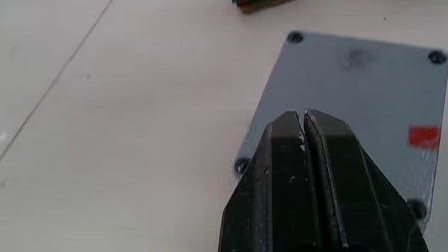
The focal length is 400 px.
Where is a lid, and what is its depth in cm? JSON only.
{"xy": [363, 85], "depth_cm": 15.9}
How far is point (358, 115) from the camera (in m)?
0.152
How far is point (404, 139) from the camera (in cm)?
14.3
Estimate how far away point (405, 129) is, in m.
0.145
